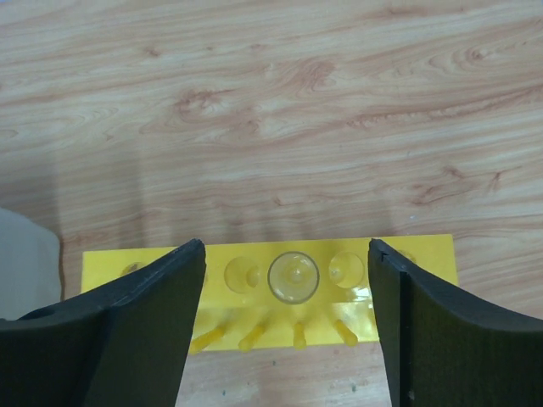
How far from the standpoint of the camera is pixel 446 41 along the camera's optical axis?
1.127ft

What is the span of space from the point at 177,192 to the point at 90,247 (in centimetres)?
8.8

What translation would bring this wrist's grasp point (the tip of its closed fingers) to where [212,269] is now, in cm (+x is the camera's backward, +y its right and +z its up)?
(-7.6, -4.1, -2.1)

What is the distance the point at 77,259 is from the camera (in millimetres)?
327

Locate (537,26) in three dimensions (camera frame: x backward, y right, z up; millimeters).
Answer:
(-340, 266, 177)

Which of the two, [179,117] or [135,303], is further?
[179,117]

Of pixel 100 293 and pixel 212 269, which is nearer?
pixel 100 293

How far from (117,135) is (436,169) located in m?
0.295

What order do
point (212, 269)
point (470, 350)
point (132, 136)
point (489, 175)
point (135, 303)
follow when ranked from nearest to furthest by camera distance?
1. point (470, 350)
2. point (135, 303)
3. point (212, 269)
4. point (489, 175)
5. point (132, 136)

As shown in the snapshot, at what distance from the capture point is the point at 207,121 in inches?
13.60

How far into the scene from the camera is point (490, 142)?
0.319 meters

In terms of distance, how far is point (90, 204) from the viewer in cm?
33.7

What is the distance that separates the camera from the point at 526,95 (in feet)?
1.068

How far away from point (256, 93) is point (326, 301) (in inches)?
8.44

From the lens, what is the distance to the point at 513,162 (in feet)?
1.028

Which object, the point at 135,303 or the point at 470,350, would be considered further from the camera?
the point at 135,303

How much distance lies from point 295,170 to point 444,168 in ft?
0.441

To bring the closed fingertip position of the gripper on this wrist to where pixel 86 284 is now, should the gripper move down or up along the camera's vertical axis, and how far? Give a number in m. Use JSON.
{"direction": "down", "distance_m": 0.030}

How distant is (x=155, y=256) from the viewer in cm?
23.0

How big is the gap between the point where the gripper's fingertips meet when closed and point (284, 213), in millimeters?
172

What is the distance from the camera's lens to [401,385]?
3.88 inches

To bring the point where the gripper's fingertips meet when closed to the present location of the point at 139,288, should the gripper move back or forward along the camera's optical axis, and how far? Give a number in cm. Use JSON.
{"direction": "back", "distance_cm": 5.4}

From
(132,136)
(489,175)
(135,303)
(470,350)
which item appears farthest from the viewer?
(132,136)

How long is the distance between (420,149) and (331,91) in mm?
99

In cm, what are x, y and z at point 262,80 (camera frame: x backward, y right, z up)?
(-35.0, -0.8, 11.8)

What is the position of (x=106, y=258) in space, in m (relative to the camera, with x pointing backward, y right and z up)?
(-0.232, -0.100, -0.034)

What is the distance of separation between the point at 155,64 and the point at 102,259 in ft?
0.706
